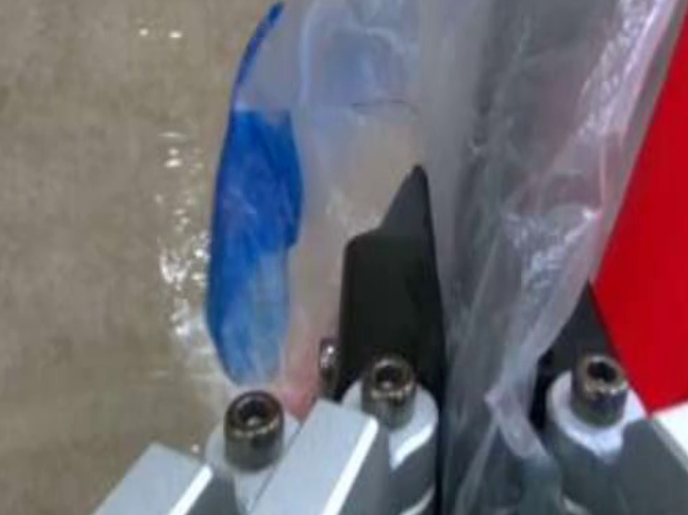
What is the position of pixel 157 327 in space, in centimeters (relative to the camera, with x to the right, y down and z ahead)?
(-13.9, 3.9, 51.9)

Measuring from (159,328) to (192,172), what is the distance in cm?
11.4

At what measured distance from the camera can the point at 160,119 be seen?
0.59 m

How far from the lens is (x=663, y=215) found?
14.7 cm

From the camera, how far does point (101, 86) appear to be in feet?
1.93

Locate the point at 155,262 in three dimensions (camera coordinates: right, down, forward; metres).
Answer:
(-0.147, 0.002, 0.539)

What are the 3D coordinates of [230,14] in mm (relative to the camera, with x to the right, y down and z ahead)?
(-111, -181, 668)

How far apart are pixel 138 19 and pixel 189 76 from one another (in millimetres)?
64

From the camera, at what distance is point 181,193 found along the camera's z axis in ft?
1.87

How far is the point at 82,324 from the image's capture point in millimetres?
502

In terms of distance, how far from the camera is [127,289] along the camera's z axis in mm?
523

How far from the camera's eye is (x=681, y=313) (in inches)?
5.73

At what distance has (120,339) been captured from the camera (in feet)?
1.67

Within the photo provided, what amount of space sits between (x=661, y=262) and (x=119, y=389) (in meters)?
0.42

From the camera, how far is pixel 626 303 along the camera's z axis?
15.6 cm

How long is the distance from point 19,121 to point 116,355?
17.2 cm
